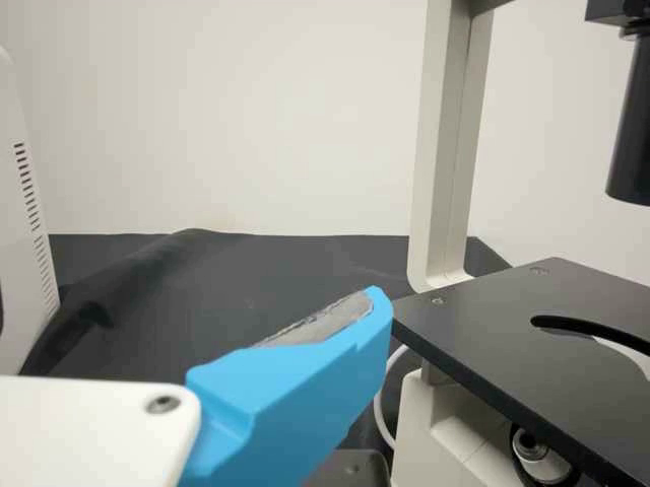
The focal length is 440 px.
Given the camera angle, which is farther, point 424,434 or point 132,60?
point 132,60

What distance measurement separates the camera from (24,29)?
3.396 ft

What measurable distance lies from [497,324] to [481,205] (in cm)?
83.4

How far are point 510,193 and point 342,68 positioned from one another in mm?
491

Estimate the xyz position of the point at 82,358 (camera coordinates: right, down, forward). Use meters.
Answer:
(-0.354, 0.170, 0.652)

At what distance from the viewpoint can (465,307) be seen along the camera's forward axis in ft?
1.059

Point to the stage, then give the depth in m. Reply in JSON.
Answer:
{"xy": [508, 336], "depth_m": 0.282}

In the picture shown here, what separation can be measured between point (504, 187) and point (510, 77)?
0.244 m

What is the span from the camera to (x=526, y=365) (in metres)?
0.249

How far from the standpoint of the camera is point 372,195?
111.0cm

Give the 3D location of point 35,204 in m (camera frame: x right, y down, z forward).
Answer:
(-0.403, -0.053, 0.621)

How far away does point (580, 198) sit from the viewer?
1.048m

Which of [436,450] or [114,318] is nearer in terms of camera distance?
[436,450]

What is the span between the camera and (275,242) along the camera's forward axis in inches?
45.72

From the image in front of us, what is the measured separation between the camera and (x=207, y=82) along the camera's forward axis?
104.3cm

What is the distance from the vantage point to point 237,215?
1147 millimetres

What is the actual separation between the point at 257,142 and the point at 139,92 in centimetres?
29.9

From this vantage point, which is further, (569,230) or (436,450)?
(569,230)
